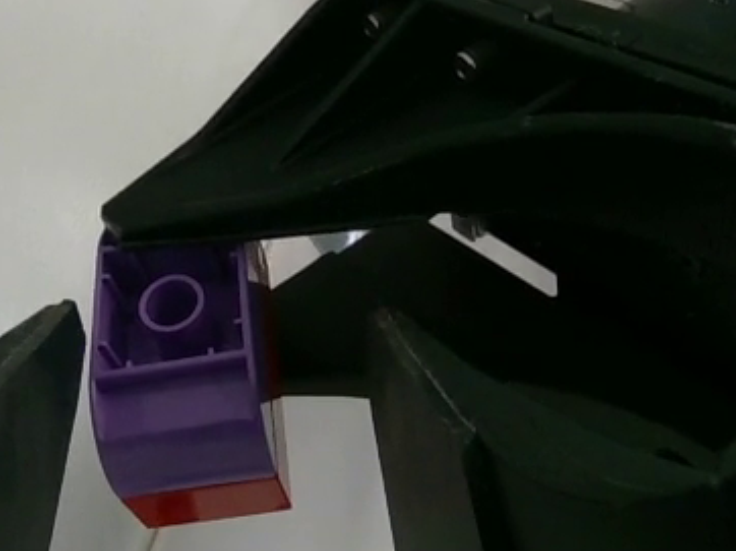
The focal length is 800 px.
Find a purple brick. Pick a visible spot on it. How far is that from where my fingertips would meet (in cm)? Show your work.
Where the fingertips would meet: pixel (219, 324), depth ≈ 14.9 cm
Purple brick: pixel (181, 407), depth ≈ 14.4 cm
Forward = object depth - fingertip depth = 14.4 - 14.9 = -0.5 cm
Right of the fingertips ≈ -0.7 cm
Down from the fingertips ≈ 1.4 cm
Straight-line distance = √(forward² + right² + down²) = √((-0.5)² + (-0.7)² + 1.4²) = 1.6 cm
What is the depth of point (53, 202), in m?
0.423
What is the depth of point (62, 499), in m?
0.372
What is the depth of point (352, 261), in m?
0.211
